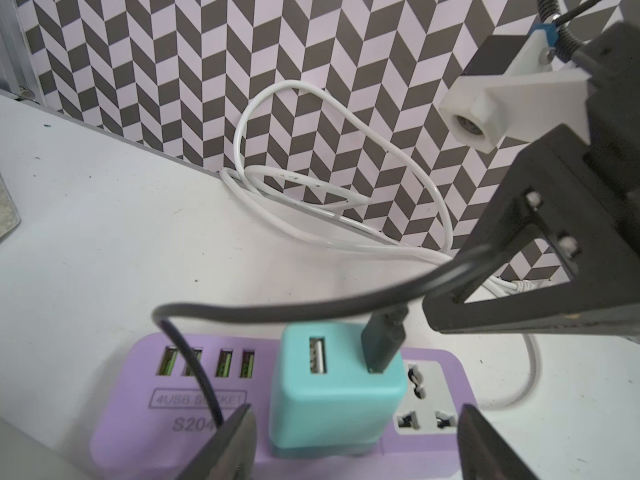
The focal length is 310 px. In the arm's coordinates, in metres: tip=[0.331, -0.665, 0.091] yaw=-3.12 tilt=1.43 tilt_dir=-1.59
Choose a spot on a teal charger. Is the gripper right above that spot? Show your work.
Teal charger: at (333, 402)
Going straight down, the gripper lands at: (334, 413)
Error right in the picture ≈ -0.001 m
Error up in the picture ≈ 0.001 m
Picture right, in the arm's axes = (cos(yaw), sin(yaw)) = (cos(-3.12), sin(-3.12)) = (-1.000, -0.022)
Picture up, in the arm's axes = (-sin(yaw), cos(yaw)) = (0.022, -1.000)
Move = error right × picture right + error up × picture up = -0.001 × (-1.000, -0.022) + 0.001 × (0.022, -1.000) = (0.001, -0.001) m
Goal = tip + move = (0.331, -0.665) + (0.001, -0.001) = (0.332, -0.666) m
Distance to move = √(0.001² + (-0.001)²) = 0.001 m
Lined up (within 0.02 m)? 0.001 < 0.02, so yes
